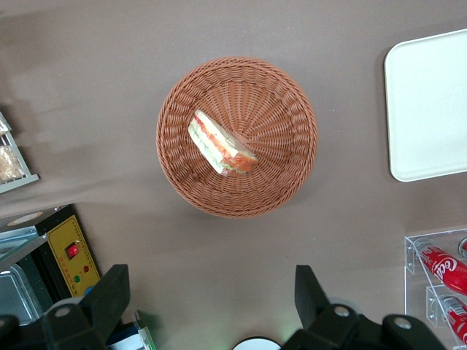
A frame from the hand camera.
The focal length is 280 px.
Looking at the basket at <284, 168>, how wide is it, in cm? 29.2 cm.
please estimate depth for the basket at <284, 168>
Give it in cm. 56.1 cm.
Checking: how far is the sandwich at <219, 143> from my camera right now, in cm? 46.8 cm.
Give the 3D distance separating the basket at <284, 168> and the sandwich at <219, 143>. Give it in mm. 160 mm.
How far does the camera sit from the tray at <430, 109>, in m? 0.543 m.
